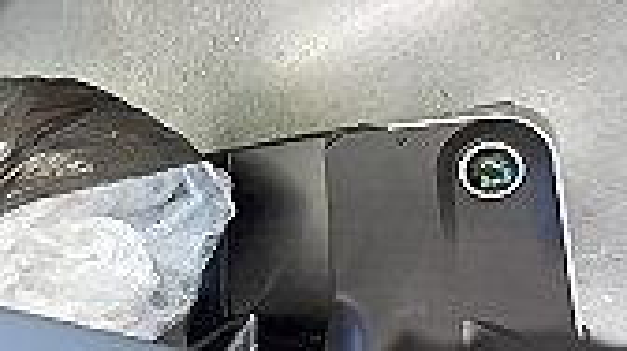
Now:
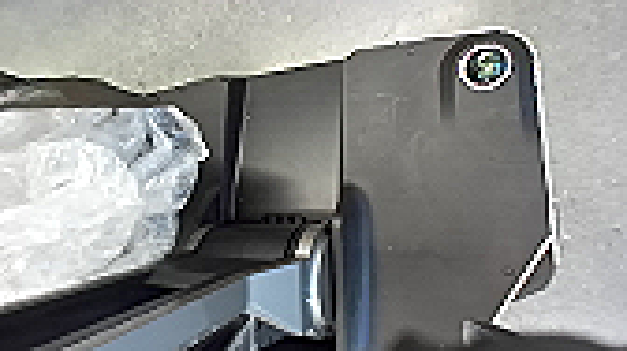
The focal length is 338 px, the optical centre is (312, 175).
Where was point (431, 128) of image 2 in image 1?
[429, 240]
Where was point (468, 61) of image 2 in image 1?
[469, 162]
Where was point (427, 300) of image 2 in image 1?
out of view
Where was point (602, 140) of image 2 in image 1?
out of view
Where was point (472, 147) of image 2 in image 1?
[480, 267]
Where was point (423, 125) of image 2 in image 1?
[420, 235]
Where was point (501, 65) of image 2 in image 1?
[511, 170]
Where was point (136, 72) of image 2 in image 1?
hidden
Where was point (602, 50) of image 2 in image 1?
out of view
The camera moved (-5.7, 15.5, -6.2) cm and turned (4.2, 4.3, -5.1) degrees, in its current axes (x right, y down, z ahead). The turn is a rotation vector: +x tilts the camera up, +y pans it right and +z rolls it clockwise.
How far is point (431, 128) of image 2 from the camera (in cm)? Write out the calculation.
In image 1: (429, 240)
Lens distortion: small
Corrected for the turn = (429, 240) rotated by (-4.2, -4.3, 5.1) degrees = (396, 273)
Shift in y = 273 - 128 = 145 px
Pixels from centre = 273 - 175 = 98 px
Depth = (focal length * move down - pixels from centre * move ahead) / shift = (338 * 15.5 - 98 * (-6.2)) / 145 = (5239 - (-607.6)) / 145 = 5846.6 / 145 = 40.3 cm
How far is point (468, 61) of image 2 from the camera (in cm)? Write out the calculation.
In image 1: (469, 162)
Lens distortion: small
Corrected for the turn = (469, 162) rotated by (-4.2, -4.3, 5.1) degrees = (439, 199)
Shift in y = 199 - 61 = 138 px
Pixels from centre = 199 - 175 = 24 px
Depth = (focal length * move down - pixels from centre * move ahead) / shift = (338 * 15.5 - 24 * (-6.2)) / 138 = (5239 - (-148.8)) / 138 = 5387.8 / 138 = 39.0 cm
